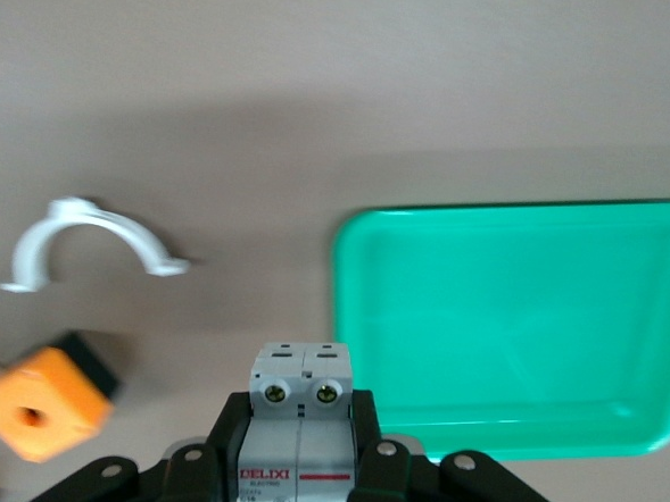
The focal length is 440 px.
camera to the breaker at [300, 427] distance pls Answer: Approximately 14.7 cm.
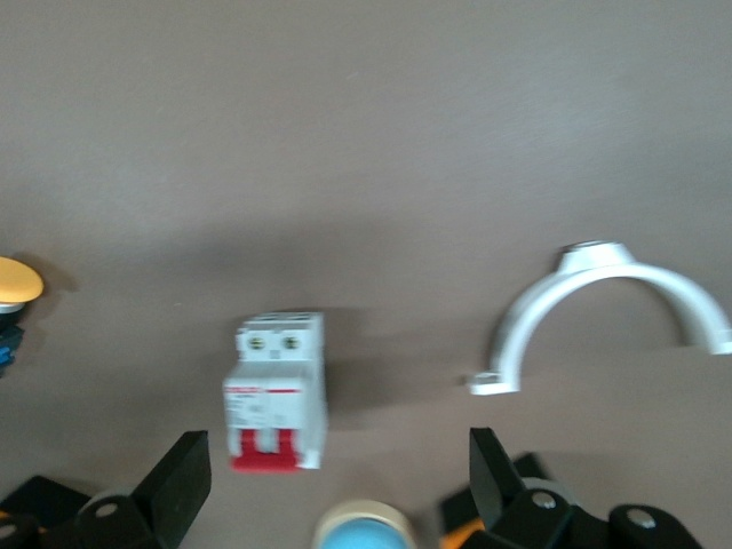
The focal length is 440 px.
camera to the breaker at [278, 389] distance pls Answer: Approximately 20.6 cm.
